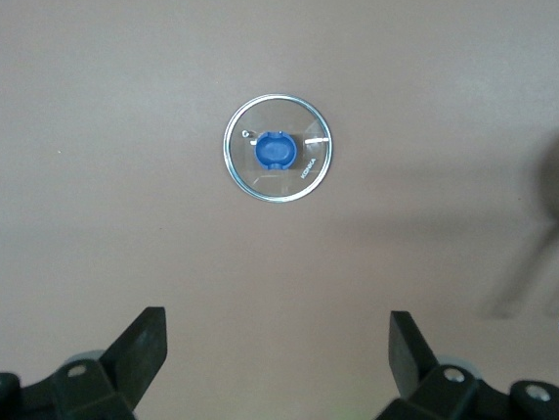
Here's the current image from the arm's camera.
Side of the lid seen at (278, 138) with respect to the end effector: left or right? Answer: left
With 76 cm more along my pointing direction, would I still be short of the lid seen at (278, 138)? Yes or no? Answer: No
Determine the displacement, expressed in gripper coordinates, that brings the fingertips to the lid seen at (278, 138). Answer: 2.6 cm to the left / 10.2 cm up / 40.6 cm forward
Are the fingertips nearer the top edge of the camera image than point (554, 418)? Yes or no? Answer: Yes
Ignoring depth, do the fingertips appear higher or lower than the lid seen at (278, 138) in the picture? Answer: Lower
